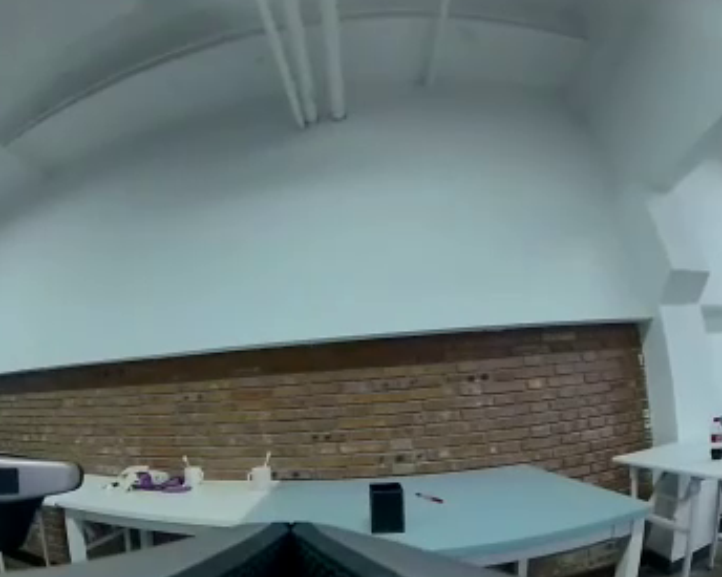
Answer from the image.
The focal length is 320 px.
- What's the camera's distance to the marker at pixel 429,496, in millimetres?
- 944 millimetres
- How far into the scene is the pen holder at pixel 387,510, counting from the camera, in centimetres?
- 67.6 centimetres
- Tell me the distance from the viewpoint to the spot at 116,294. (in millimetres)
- 1445 millimetres
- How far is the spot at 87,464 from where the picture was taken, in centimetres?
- 119.4 centimetres
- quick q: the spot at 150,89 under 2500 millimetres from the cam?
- yes
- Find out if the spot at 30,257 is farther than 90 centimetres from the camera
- yes
